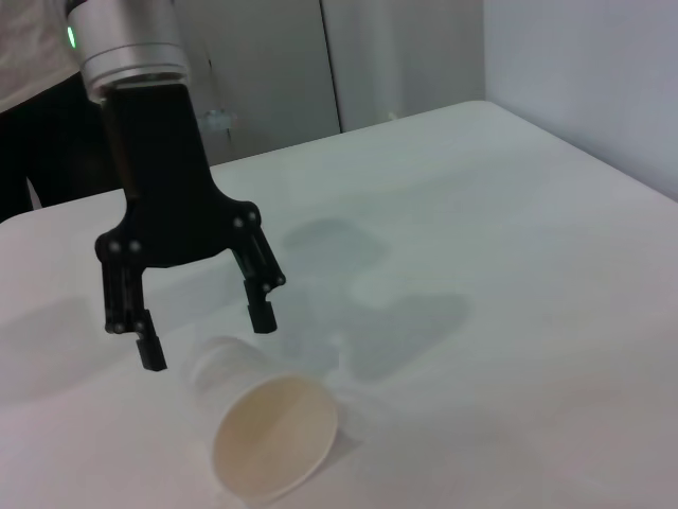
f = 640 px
nearer of the spot at pixel <266, 67> and the spot at pixel <161, 439>	the spot at pixel <161, 439>
viewer distance to the spot at pixel <352, 118>	1295 mm
estimated depth of the paper cup seen at <269, 431>	403 mm
the spot at pixel <264, 82> z-depth	1262 mm
